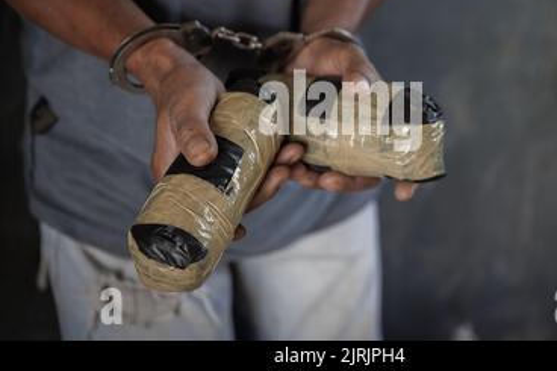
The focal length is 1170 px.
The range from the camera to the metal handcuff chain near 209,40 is 104 centimeters.
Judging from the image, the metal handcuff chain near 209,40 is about 21 centimeters long.
